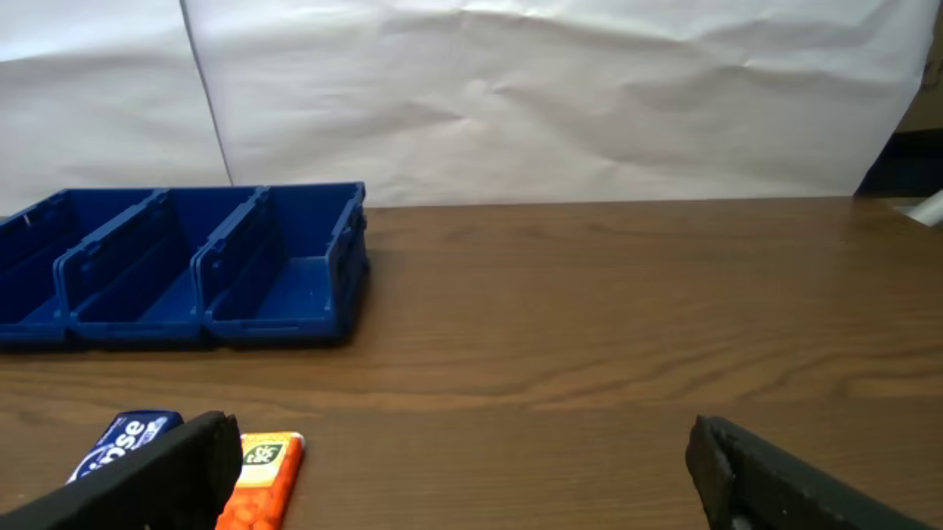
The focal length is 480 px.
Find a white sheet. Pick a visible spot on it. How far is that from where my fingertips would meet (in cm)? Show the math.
Where the fingertips would meet: at (470, 417), depth ~ 9.9 cm
White sheet: at (476, 100), depth ~ 54.2 cm
Ahead = object depth - fingertip depth = 54.2 - 9.9 = 44.3 cm
Right of the fingertips ~ 0.8 cm
Down from the fingertips ~ -22.1 cm
Total distance = sqrt(ahead**2 + right**2 + down**2) = sqrt(44.3**2 + 0.8**2 + (-22.1)**2) = 49.5 cm
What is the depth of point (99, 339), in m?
0.359
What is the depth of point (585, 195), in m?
0.604
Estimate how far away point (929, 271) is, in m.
0.466
